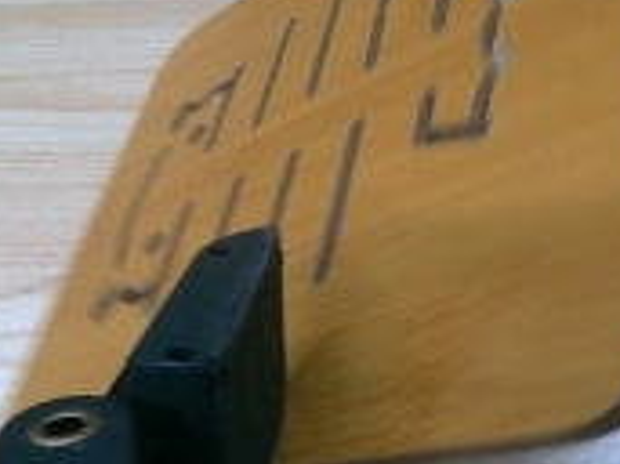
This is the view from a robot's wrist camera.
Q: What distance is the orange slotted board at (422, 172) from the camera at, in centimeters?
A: About 12.4 centimeters
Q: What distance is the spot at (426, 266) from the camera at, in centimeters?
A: About 10.7 centimeters
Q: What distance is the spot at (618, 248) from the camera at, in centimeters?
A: About 8.5 centimeters
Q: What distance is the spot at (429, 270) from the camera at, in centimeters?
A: About 10.5 centimeters
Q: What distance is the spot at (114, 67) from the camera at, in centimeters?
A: About 24.2 centimeters
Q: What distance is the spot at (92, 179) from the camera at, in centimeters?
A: About 21.6 centimeters
